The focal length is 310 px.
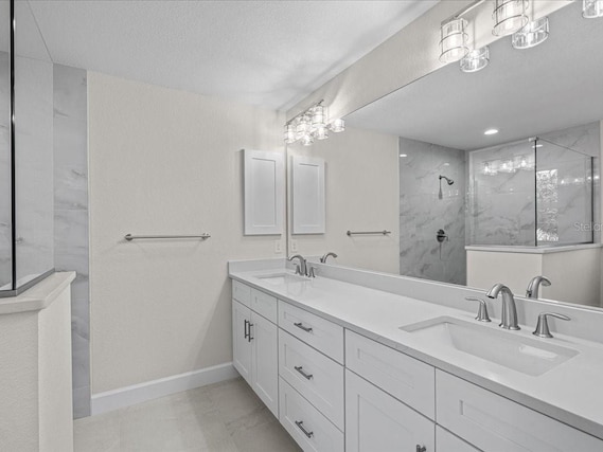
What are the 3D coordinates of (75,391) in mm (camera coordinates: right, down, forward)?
(-1460, 1068, 1932)

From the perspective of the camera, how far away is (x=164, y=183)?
2.23m

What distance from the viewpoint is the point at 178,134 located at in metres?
2.30

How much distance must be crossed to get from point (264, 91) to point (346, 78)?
0.64 m

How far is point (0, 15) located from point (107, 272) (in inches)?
60.1

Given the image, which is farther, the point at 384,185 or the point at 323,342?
the point at 384,185

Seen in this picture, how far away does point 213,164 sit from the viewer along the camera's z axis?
2.42 meters

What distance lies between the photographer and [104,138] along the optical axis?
6.66 feet

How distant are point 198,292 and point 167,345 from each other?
431mm

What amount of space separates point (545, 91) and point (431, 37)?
0.67 m

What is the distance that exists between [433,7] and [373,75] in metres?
0.45

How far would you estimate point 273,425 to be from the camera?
6.19 feet

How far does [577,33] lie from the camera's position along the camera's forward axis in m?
1.11

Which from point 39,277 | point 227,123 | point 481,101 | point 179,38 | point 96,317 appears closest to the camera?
point 39,277

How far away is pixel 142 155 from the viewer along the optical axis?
2159 millimetres

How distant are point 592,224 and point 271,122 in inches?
88.2

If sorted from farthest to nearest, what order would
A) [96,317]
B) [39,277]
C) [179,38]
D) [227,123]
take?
1. [227,123]
2. [96,317]
3. [179,38]
4. [39,277]

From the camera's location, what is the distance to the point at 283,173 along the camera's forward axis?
8.85 ft

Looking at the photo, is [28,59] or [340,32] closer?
[28,59]

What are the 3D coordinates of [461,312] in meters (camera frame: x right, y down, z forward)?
(0.69, 0.38, 1.38)

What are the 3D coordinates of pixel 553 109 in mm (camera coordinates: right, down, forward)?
(895, -415, 1139)

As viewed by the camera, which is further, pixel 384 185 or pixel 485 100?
pixel 384 185

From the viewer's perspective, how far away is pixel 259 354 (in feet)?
6.55
